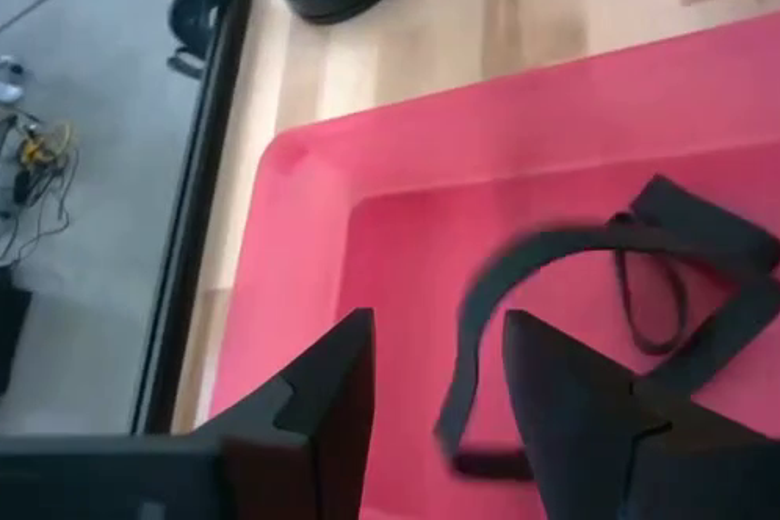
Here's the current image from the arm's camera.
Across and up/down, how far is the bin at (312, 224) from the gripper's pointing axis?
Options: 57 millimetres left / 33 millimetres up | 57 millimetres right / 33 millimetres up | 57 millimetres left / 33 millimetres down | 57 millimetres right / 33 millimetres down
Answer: 57 millimetres left / 33 millimetres down
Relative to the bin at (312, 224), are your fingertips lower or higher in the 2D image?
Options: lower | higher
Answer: lower
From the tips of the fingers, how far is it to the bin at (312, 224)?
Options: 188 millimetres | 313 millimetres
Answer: 188 millimetres
